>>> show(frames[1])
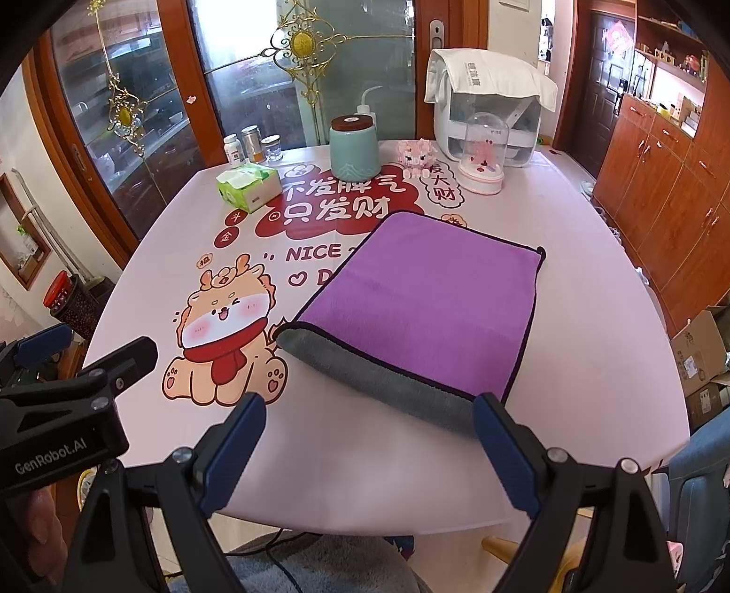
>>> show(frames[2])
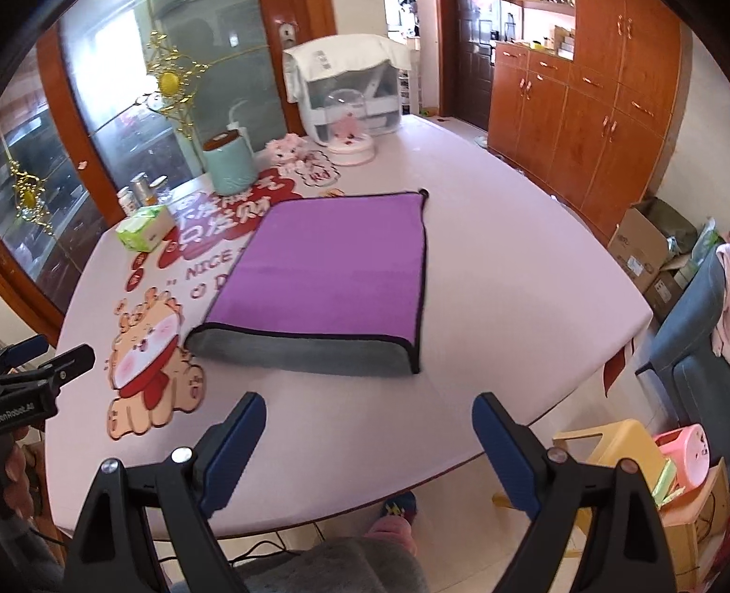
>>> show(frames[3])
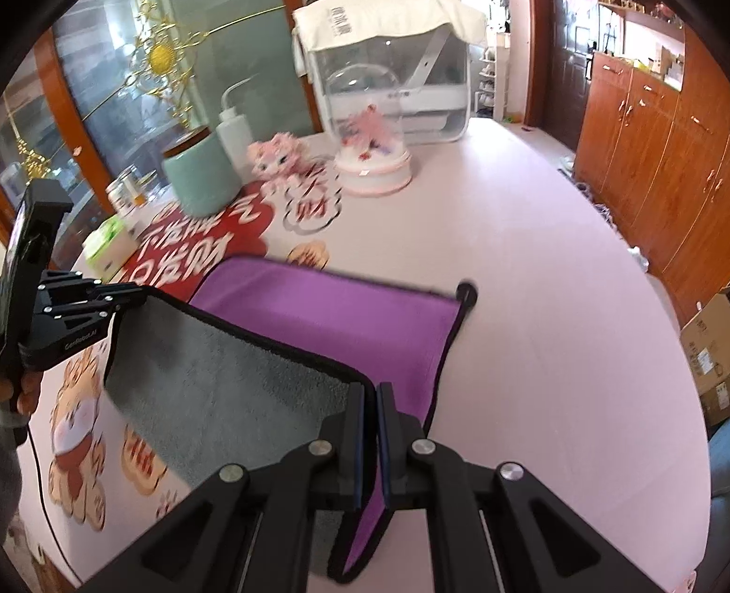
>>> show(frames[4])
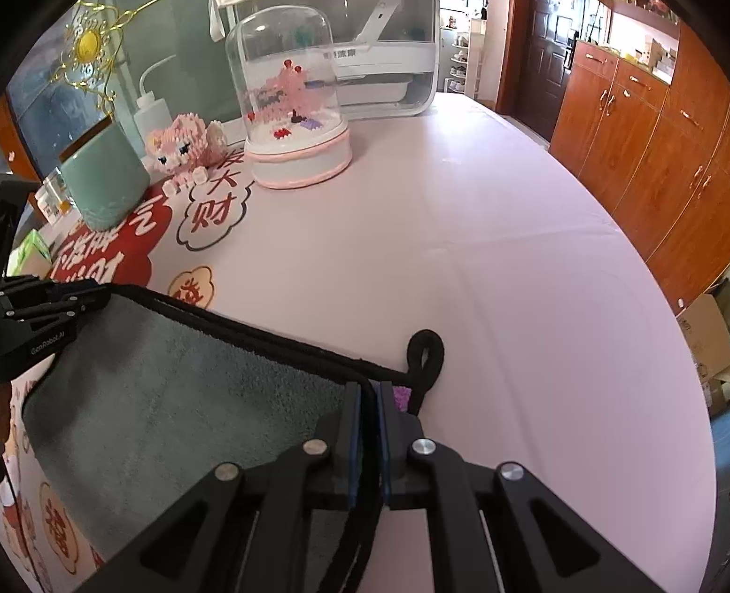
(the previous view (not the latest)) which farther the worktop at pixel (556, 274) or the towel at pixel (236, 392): worktop
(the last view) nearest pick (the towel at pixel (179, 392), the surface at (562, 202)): towel at pixel (179, 392)
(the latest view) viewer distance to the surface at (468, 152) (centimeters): 28
